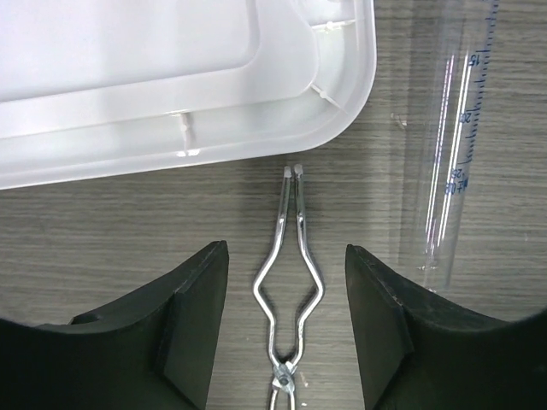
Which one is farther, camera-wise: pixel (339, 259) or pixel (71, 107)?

pixel (339, 259)

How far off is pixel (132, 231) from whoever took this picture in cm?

17.9

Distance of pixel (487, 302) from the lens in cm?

18.1

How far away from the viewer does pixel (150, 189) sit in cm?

17.2

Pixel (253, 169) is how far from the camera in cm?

16.6

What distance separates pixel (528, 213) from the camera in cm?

16.5

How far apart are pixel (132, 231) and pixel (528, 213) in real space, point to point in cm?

18.7

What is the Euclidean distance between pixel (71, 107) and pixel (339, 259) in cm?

13.4

